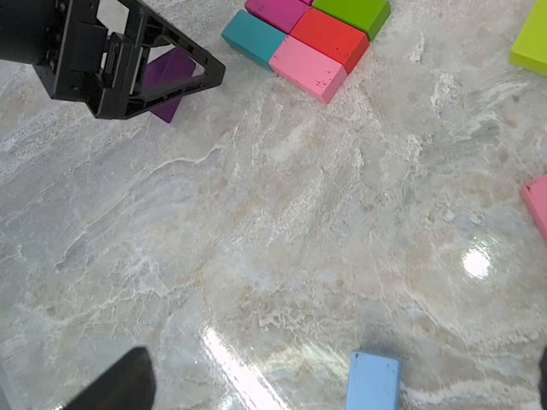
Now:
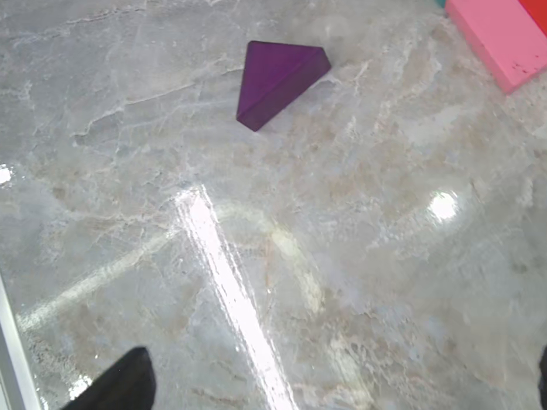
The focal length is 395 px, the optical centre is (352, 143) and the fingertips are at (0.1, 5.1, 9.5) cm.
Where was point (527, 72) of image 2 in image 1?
[326, 83]
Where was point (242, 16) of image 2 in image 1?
[152, 135]
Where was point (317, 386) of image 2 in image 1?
[257, 361]
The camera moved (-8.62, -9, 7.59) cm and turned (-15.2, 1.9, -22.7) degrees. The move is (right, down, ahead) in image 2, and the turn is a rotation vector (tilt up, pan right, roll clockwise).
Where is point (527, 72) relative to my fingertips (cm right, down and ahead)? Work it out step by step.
Same point in image 1: (326, 83)
Lens distortion: small
Without the rotation = (326, 83) rotated by (15.2, -1.9, 22.7) degrees = (359, -38)
Disparity in x = 359 - 527 = -168 px
Pixels from centre = 359 - 352 = 7 px
Depth = (focal length * move right - pixels from centre * move ahead) / disparity = (395 * (-8.62) - 7 * 7.59) / (-168) = (-3404.9 - 53.13) / (-168) = -3458.03 / (-168) = 20.6 cm
Right of the camera: about 9.1 cm
Down from the camera: about -3.4 cm
From the fingertips = (right, down, depth) - fingertips = (9.1, -3.4, 20.6) - (0.1, 5.1, 9.5) = (9.0, -8.5, 11.1) cm
Between the fingers? no
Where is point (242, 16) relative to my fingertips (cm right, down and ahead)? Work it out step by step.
Same point in image 1: (152, 135)
Lens distortion: small
Without the rotation = (152, 135) rotated by (15.2, -1.9, 22.7) degrees = (163, -60)
Disparity in x = 163 - 242 = -79 px
Pixels from centre = 163 - 352 = -189 px
Depth = (focal length * move right - pixels from centre * move ahead) / disparity = (395 * (-8.62) - (-189) * 7.59) / (-79) = (-3404.9 - (-1434.51)) / (-79) = -1970.39 / (-79) = 24.9 cm
Right of the camera: about -6.9 cm
Down from the camera: about -7.5 cm
From the fingertips = (right, down, depth) - fingertips = (-6.9, -7.5, 24.9) - (0.1, 5.1, 9.5) = (-7.0, -12.6, 15.4) cm
Between the fingers? no
